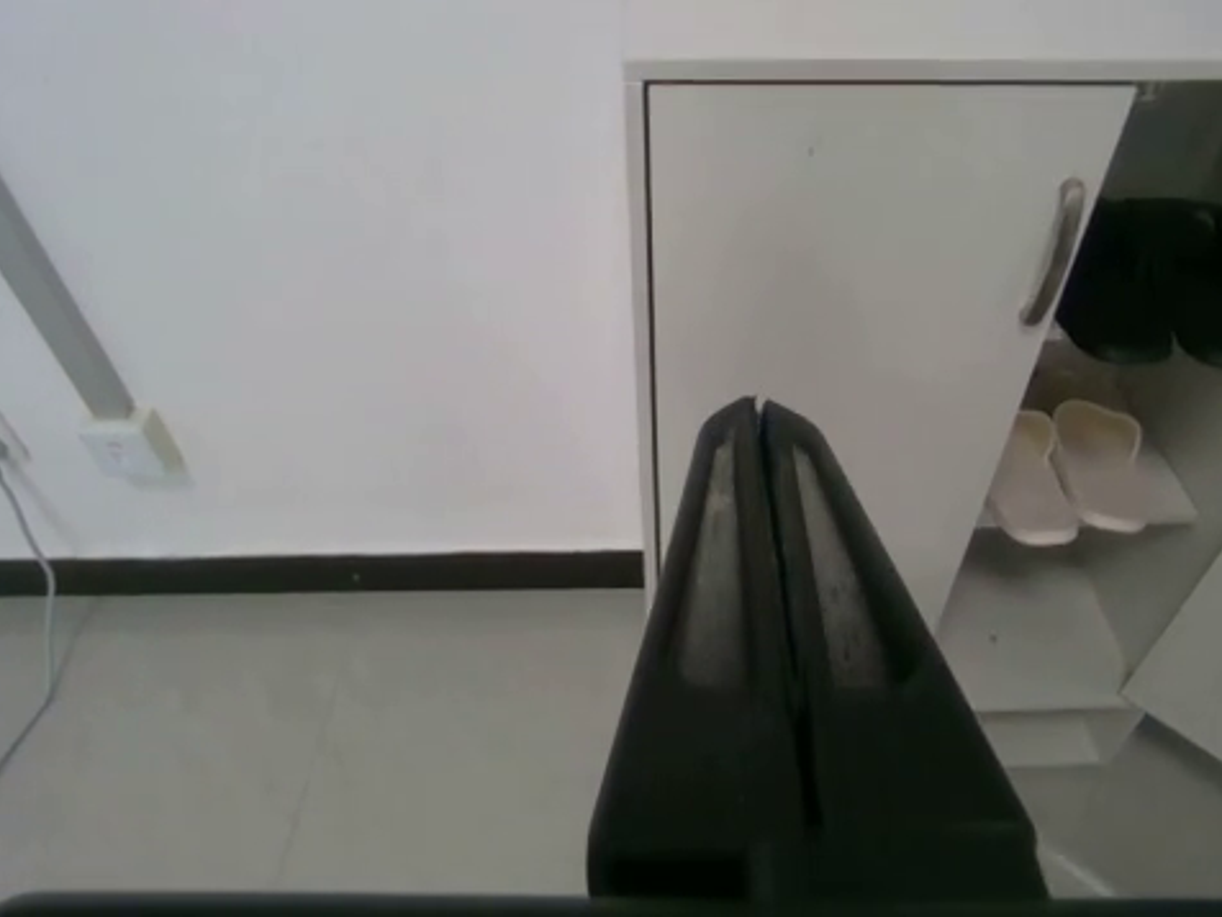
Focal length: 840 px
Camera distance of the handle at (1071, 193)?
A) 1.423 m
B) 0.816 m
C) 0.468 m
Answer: C
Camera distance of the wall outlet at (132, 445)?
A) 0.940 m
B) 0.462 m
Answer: A
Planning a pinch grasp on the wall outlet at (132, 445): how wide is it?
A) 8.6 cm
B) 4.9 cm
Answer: A
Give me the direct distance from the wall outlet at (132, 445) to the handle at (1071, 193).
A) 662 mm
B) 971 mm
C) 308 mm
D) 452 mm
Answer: B
